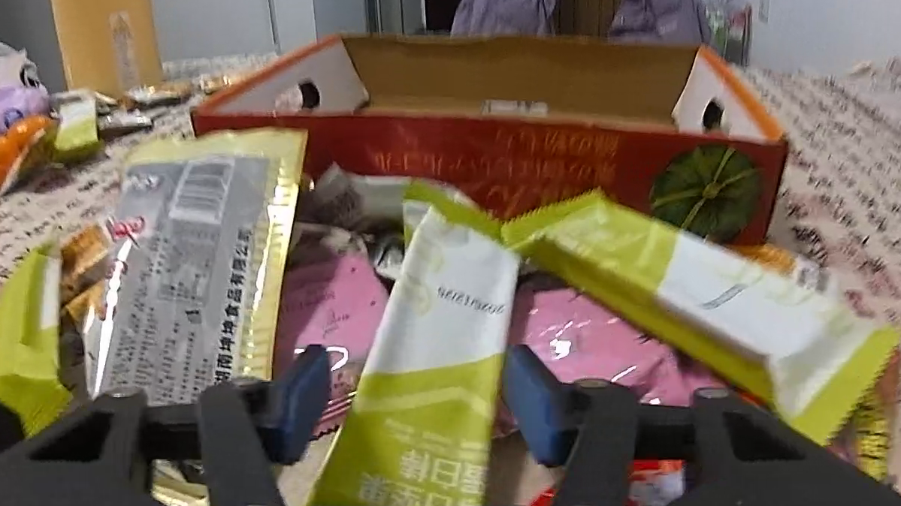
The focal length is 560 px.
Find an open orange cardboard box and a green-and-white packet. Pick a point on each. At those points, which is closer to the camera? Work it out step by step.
Open orange cardboard box: at (479, 152), depth ≈ 27.0 cm
Green-and-white packet: at (439, 329), depth ≈ 18.3 cm
Compare the depths: 18.3 < 27.0
Closer to the camera: green-and-white packet
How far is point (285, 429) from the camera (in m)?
0.089
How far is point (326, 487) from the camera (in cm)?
13.7
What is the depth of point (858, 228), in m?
0.281
